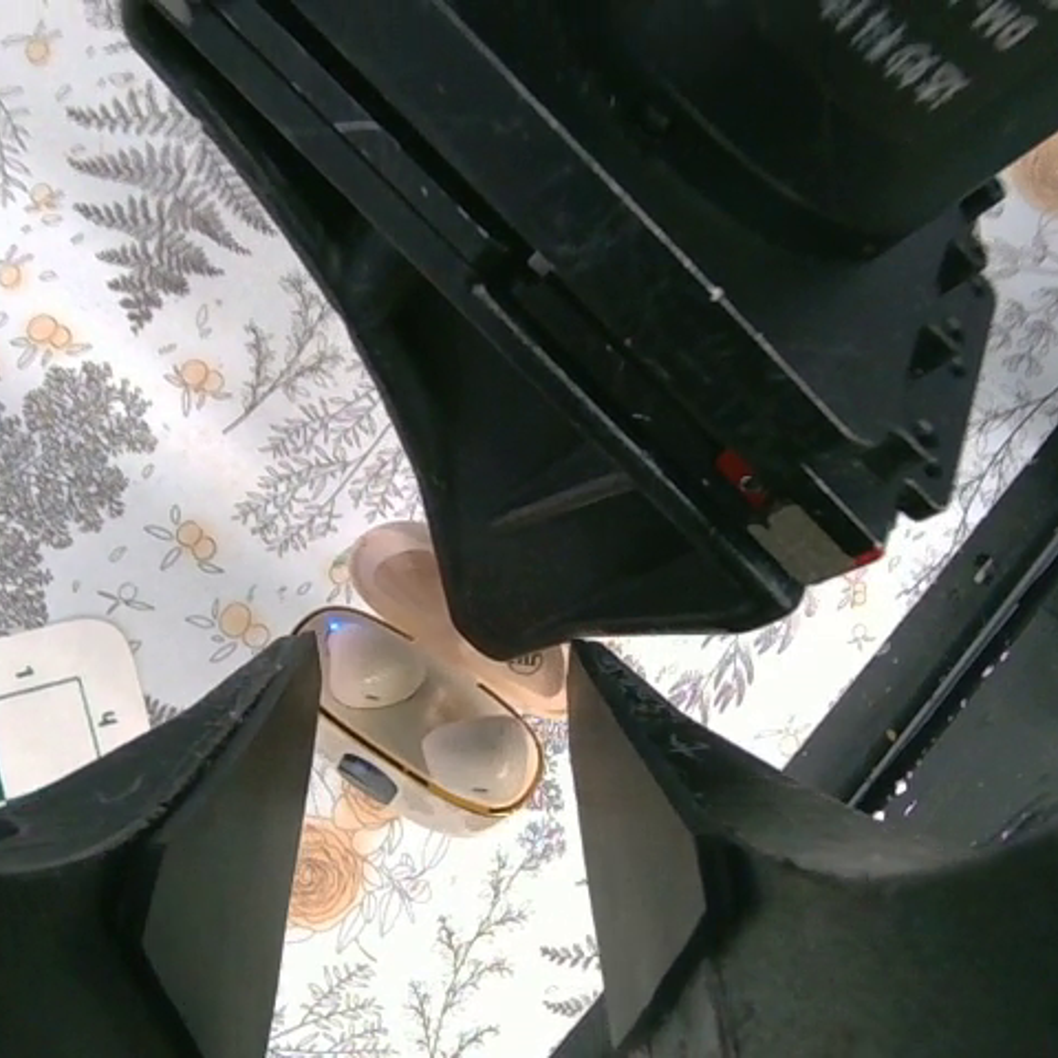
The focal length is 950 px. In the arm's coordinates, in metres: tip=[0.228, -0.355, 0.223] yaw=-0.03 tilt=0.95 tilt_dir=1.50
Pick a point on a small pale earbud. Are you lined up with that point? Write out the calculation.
Small pale earbud: pixel (380, 671)
Where the gripper would land if it went straight down: (412, 631)
Gap right in the image ≈ -0.009 m
Gap up in the image ≈ -0.003 m
Image right, in the arm's axes = (cos(yaw), sin(yaw)) = (cos(-0.03), sin(-0.03)) = (1.000, -0.030)
Image up, in the arm's axes = (-sin(yaw), cos(yaw)) = (0.030, 1.000)
Move = gap right × image right + gap up × image up = -0.009 × (1.000, -0.030) + (-0.003) × (0.030, 1.000) = (-0.009, -0.003) m
Target = tip + move = (0.228, -0.355) + (-0.009, -0.003) = (0.219, -0.358) m
Length of the move = √((-0.009)² + (-0.003)²) = 0.009 m
Lined up (within 0.02 m)? 0.009 < 0.02, so yes
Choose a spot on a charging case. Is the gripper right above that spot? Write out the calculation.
Charging case: pixel (457, 726)
Where the gripper would land if it went straight down: (412, 631)
Gap right in the image ≈ 0.004 m
Gap up in the image ≈ -0.013 m
Image right, in the arm's axes = (cos(yaw), sin(yaw)) = (cos(-0.03), sin(-0.03)) = (1.000, -0.030)
Image up, in the arm's axes = (-sin(yaw), cos(yaw)) = (0.030, 1.000)
Move = gap right × image right + gap up × image up = 0.004 × (1.000, -0.030) + (-0.013) × (0.030, 1.000) = (0.004, -0.013) m
Target = tip + move = (0.228, -0.355) + (0.004, -0.013) = (0.232, -0.368) m
Length of the move = √(0.004² + (-0.013)²) = 0.014 m
Lined up (within 0.02 m)? 0.014 < 0.02, so yes
